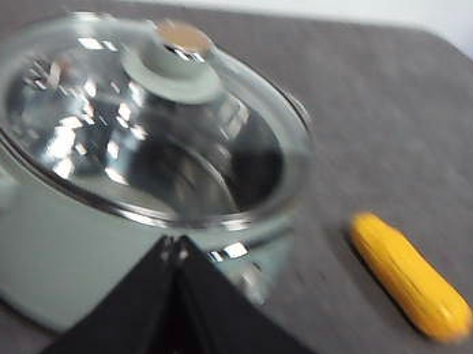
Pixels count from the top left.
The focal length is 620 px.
The TCP must translate sideways to align with the pot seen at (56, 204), by 0.065 m to the left.
From the lens, the pot is about 0.345 m away.
